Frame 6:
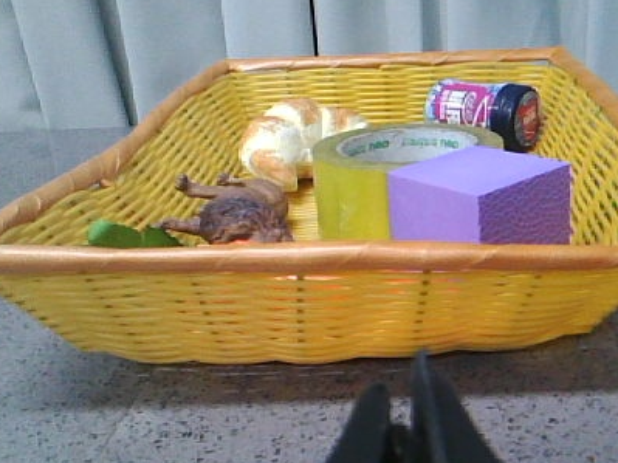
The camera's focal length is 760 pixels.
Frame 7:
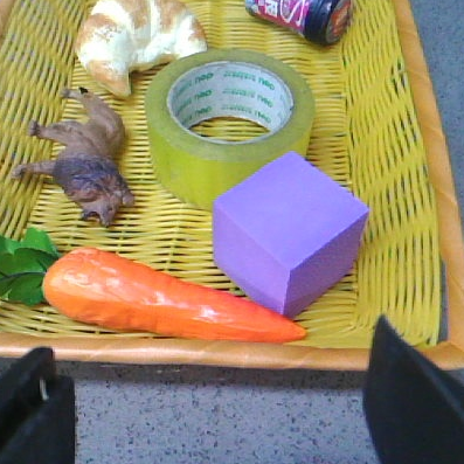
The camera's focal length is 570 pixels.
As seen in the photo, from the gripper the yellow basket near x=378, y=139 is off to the right.
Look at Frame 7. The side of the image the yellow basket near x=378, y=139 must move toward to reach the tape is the left.
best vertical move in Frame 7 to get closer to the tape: up
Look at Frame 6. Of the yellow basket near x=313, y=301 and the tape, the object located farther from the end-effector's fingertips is the tape.
